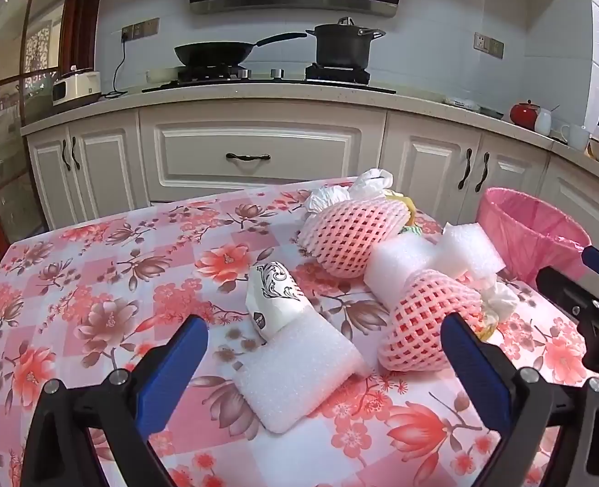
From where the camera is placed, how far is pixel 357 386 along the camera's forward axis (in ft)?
0.678

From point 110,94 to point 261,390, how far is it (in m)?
1.590

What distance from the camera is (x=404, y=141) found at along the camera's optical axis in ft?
2.281

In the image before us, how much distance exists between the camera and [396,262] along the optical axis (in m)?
0.254

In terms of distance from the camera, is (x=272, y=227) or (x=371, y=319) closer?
(x=371, y=319)

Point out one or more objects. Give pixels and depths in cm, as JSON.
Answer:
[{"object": "flowered tablecloth", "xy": [98, 285], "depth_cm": 28.5}, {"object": "wok", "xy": [216, 51], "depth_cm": 77.8}, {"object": "printed paper wrapper", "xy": [276, 294], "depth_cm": 21.6}, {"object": "white cabinet counter", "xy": [253, 152], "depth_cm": 75.7}, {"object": "red teapot", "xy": [525, 113], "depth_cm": 80.9}, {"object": "pot", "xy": [344, 45], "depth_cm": 74.9}]

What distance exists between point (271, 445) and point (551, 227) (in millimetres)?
622

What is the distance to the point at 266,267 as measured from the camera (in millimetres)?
228

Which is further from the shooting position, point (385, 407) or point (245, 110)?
point (245, 110)

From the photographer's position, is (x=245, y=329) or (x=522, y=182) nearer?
(x=245, y=329)

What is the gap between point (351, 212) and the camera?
284 millimetres

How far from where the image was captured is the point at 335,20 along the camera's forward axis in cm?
94.7

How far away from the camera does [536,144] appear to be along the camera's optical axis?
1.955 ft

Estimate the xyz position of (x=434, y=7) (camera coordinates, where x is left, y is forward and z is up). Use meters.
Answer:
(-0.582, 0.830, 1.079)

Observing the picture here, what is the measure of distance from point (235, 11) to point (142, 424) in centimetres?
144.1

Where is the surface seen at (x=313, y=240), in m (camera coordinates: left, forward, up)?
(-0.014, 0.291, 0.003)

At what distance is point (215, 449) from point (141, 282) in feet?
0.704

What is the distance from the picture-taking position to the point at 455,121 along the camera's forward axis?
61.8 cm
